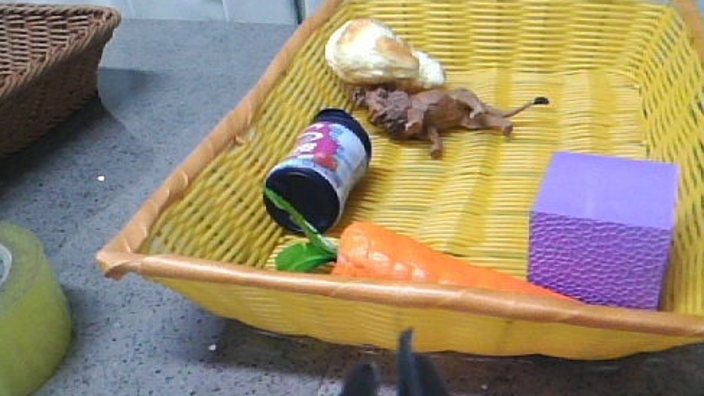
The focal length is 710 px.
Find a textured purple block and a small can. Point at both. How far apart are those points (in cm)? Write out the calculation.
Textured purple block: pixel (602, 218), depth ~ 31.1 cm
Small can: pixel (318, 175), depth ~ 39.8 cm
Difference in the image plane ~ 13.3 cm
Depth difference = 39.8 - 31.1 = 8.7 cm
Total distance = sqrt(difference in the image plane**2 + depth difference**2) = sqrt(13.3**2 + 8.7**2) = 15.9 cm
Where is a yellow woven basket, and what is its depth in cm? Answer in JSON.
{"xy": [623, 57], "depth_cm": 57.8}
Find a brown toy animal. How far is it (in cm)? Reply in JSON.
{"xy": [421, 114], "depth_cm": 49.3}
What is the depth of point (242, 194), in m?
0.412
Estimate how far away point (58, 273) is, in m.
0.421
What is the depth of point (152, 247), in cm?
33.2
